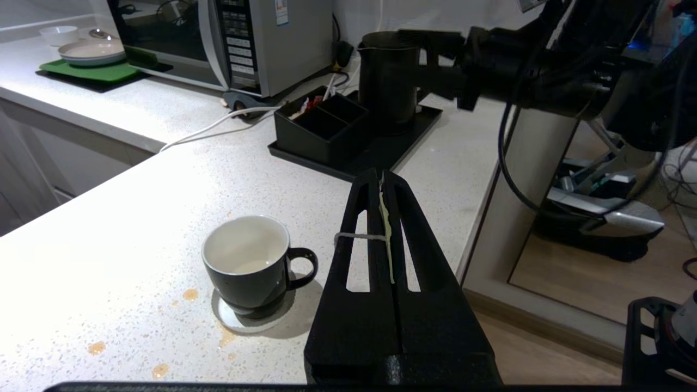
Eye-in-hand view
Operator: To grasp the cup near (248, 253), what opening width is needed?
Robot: Roughly 3.8 inches.
